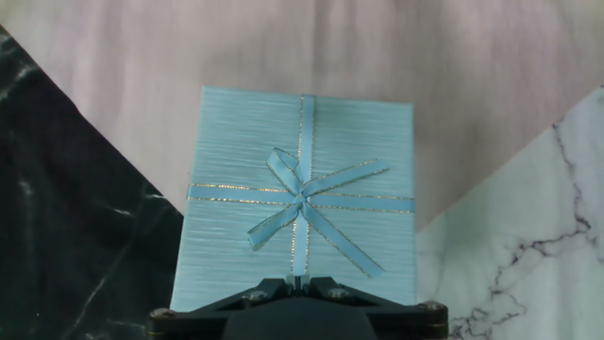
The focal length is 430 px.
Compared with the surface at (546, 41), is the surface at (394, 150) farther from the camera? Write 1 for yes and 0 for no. 0
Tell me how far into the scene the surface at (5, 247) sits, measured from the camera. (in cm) 34.6 centimeters from the camera.
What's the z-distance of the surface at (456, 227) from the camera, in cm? It's roughly 37.6 centimeters from the lens.
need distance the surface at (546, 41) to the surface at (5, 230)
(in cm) Just about 49.8 centimeters.
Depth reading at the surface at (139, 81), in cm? The depth is 36.6 centimeters.
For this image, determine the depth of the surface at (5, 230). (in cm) Looks like 34.7 centimeters.
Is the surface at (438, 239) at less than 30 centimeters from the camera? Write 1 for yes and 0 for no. 0
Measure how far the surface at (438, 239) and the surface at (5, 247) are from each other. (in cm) About 36.1 centimeters, straight-line.
